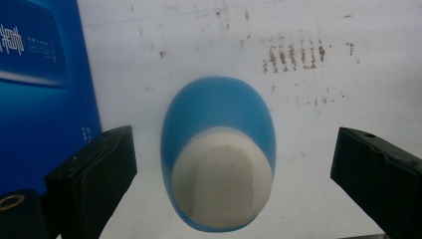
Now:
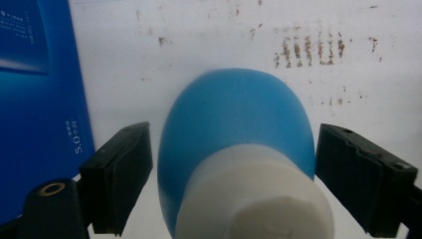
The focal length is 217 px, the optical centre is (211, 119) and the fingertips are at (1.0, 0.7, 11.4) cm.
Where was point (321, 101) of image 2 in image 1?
[307, 101]
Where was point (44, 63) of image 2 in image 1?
[63, 78]
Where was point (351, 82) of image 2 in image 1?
[333, 83]
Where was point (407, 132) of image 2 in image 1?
[388, 126]
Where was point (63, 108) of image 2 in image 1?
[78, 116]
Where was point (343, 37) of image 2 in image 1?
[323, 43]
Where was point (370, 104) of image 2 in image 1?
[352, 102]
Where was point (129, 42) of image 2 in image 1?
[134, 56]
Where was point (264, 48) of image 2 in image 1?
[253, 56]
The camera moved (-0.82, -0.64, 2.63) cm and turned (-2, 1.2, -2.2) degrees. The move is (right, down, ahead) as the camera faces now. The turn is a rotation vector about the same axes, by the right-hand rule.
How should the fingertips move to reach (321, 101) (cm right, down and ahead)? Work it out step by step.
Same point in image 1: (307, 101)
Lens distortion: small, but the parallax is too slight for a reliable depth
Estimated depth ≈ 22.8 cm
Right of the camera ≈ 11.7 cm
Down from the camera ≈ -2.0 cm
From the fingertips = (right, down, depth) − fingertips = (11.7, -2.0, 22.8) − (1.0, 0.7, 11.4) = (10.7, -2.7, 11.4) cm
Would the fingertips close on that exact spot? no
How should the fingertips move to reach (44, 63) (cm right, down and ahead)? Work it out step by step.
Same point in image 1: (63, 78)
Lens distortion: small
Without the rotation = (63, 78) rotated by (2, -1.2, 2.2) degrees = (57, 64)
Shift in x = 57 − 44 = 13 px
Pixels from centre = 57 − 211 = -154 px
Depth = (focal length × move right − pixels from centre × move ahead) ÷ shift = (217 × (-0.82) − (-154) × 2.63) ÷ 13 = (-177.94 − (-405.02)) ÷ 13 = 227.08 ÷ 13 = 17.5 cm
Right of the camera ≈ -13.6 cm
Down from the camera ≈ -4.6 cm
From the fingertips = (right, down, depth) − fingertips = (-13.6, -4.6, 17.5) − (1.0, 0.7, 11.4) = (-14.6, -5.3, 6.1) cm
Would the fingertips close on that exact spot? no
